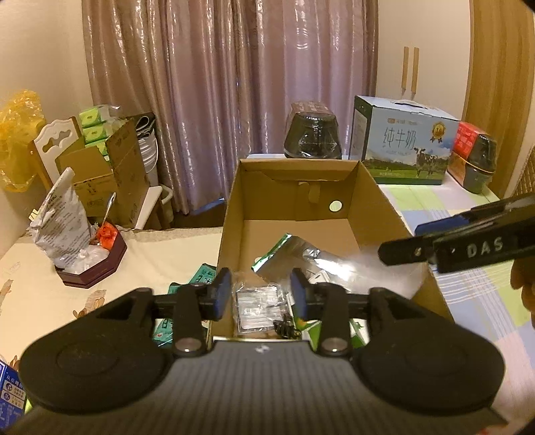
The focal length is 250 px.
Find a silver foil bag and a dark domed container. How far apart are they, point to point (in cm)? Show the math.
Silver foil bag: pixel (301, 258), depth ≈ 33.2 cm
Dark domed container: pixel (313, 134), depth ≈ 47.2 cm
Difference in the image plane ≈ 22.2 cm
Depth difference = 47.2 − 33.2 = 14.0 cm
Distance = √(difference in the image plane² + depth difference²) = √(22.2² + 14.0²) = 26.2 cm
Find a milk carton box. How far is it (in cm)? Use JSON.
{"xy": [405, 141], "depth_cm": 51.1}
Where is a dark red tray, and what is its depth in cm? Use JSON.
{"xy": [90, 271], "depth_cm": 66.0}
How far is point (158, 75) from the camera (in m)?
1.198
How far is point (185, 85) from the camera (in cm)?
129.5
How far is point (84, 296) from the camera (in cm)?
63.1
